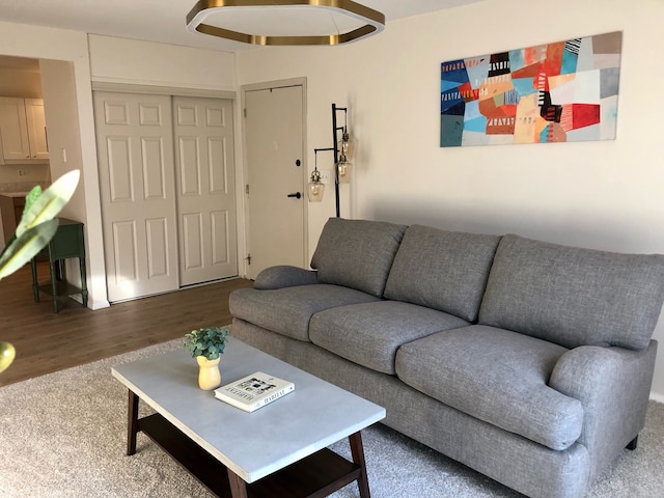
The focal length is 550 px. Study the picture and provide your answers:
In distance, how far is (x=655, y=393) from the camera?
9.87 feet

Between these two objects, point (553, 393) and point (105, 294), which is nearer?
point (553, 393)

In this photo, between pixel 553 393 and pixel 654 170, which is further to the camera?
pixel 654 170

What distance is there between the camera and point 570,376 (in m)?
1.99

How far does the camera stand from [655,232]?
289cm

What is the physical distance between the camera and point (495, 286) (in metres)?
2.70

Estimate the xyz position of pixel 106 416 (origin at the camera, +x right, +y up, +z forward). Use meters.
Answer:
(-1.16, -0.86, 2.81)

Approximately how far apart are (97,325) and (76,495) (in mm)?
2326

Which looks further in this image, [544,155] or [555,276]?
[544,155]

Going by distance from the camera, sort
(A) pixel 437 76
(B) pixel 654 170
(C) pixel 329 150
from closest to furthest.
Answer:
(B) pixel 654 170 < (A) pixel 437 76 < (C) pixel 329 150

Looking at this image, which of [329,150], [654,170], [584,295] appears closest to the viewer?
[584,295]

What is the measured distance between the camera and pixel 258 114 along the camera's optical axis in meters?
5.32

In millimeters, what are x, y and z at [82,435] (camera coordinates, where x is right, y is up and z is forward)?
(-1194, -891, 2627)

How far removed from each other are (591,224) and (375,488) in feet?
6.40

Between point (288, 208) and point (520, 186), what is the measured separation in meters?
2.34

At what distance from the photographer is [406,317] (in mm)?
2740

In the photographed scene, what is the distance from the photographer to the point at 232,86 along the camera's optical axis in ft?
18.0

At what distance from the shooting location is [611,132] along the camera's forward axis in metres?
2.98

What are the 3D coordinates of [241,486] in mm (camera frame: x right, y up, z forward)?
(-284, -740, 1714)

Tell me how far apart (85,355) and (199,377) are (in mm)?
1888

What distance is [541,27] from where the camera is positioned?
3.21 m

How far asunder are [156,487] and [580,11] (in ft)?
10.5

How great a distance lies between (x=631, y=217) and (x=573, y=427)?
1.56m
